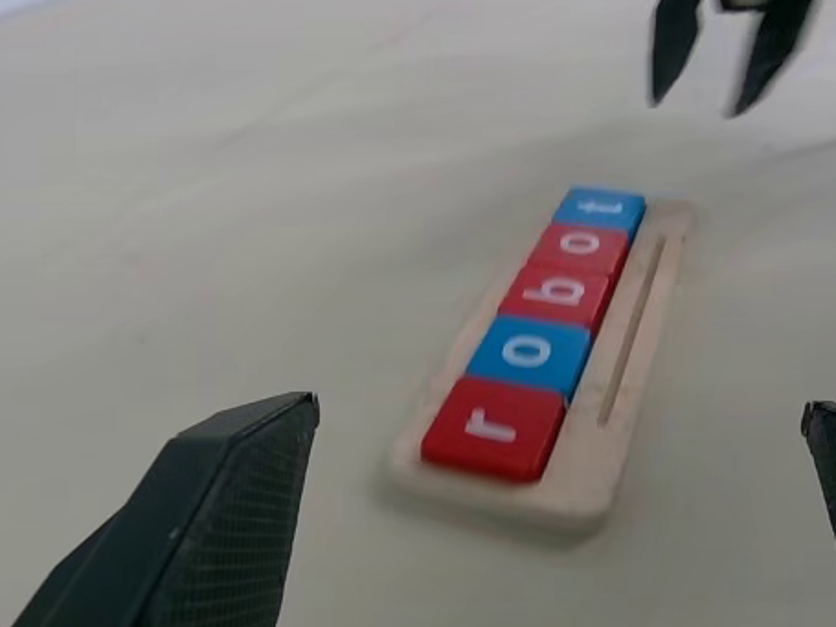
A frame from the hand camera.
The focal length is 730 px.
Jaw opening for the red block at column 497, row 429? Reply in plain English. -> The red block at column 497, row 429 has a width of 1.2 inches.
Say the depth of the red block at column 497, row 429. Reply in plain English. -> The camera sees the red block at column 497, row 429 at a depth of 7.1 inches.
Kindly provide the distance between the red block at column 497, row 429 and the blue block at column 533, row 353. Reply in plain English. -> The segment joining the red block at column 497, row 429 and the blue block at column 533, row 353 has a length of 1.3 inches.
